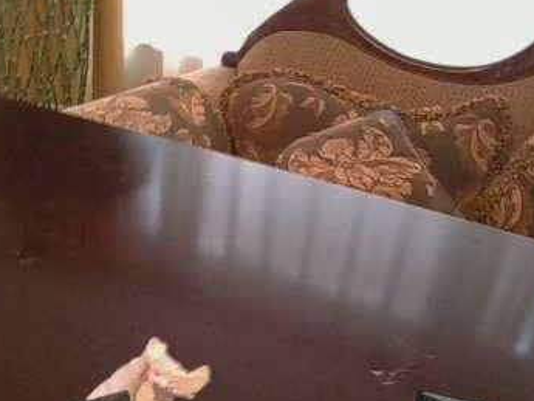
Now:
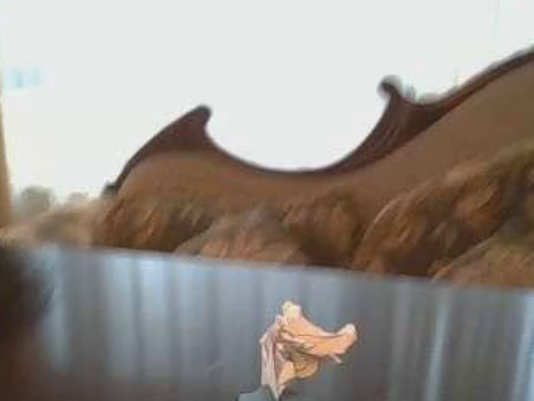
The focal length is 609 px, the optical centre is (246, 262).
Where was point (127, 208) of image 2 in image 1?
[245, 88]
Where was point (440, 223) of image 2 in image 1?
out of view
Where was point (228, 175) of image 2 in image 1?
[362, 65]
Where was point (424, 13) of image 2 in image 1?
out of view
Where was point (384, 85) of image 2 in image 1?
out of view
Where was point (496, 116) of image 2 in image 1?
out of view
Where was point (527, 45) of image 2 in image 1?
out of view
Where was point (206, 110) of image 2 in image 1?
out of view
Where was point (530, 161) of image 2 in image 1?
out of view
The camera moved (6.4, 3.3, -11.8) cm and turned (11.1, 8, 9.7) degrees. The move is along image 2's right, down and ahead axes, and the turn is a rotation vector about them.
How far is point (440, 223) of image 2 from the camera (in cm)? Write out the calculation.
In image 1: out of view, so can't triangulate
Depth by eye ~ 147.4 cm
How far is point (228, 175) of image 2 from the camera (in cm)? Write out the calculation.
In image 1: (362, 65)
Lens distortion: small
With the camera's turn undone = (362, 65) rotated by (-11.1, -8, -9.7) degrees = (250, 182)
Parallax in x = 250 - 228 = 22 px
Pixels from centre = 250 - 246 = 4 px
Depth = (focal length * move right - pixels from centre * move ahead) / parallax = (609 * 6.4 - 4 * (-11.8)) / 22 = (3897.6 - (-47.2)) / 22 = 3944.8 / 22 = 179.3 cm
